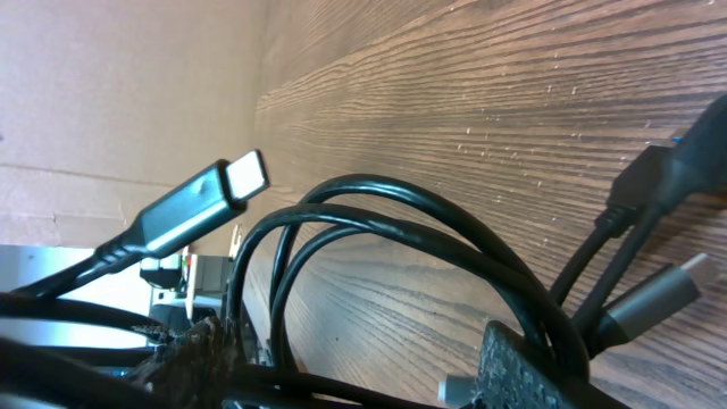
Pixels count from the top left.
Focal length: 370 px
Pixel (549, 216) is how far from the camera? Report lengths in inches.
6.6
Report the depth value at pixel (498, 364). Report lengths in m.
0.082
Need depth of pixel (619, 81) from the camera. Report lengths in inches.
5.7
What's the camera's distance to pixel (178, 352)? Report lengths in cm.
7.2
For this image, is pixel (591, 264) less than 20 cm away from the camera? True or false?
True
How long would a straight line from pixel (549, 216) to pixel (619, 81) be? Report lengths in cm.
6.1
